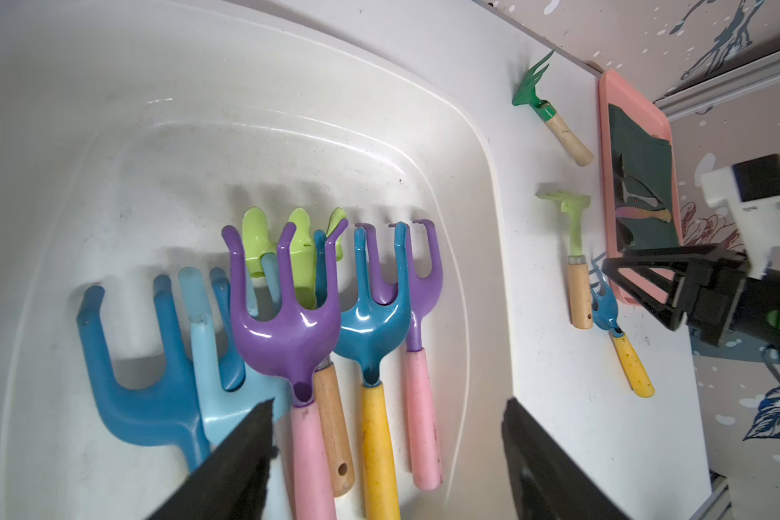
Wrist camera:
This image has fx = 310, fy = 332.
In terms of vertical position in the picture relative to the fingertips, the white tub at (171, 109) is further up.
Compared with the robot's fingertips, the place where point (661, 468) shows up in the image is lower.
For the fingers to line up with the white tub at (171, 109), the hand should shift 14.0 centimeters left.
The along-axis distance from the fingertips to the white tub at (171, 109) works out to 15.2 centimeters.
